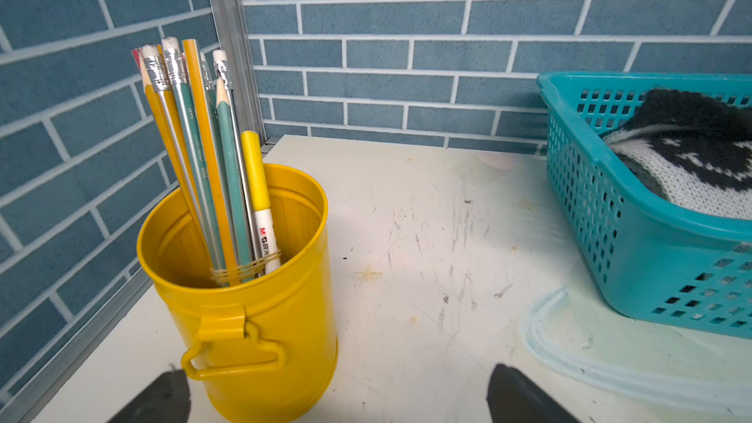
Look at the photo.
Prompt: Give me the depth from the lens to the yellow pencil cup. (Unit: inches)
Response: 5.3 inches

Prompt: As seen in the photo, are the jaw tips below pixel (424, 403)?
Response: no

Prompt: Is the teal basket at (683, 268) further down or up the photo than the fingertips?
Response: up

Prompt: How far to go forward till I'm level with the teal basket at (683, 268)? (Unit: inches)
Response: 3.6 inches

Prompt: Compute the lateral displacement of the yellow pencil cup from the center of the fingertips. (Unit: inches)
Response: left 1.3 inches

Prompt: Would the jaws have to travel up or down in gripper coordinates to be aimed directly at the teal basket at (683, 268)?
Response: down

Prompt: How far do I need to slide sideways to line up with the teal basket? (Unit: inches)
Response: right 8.3 inches

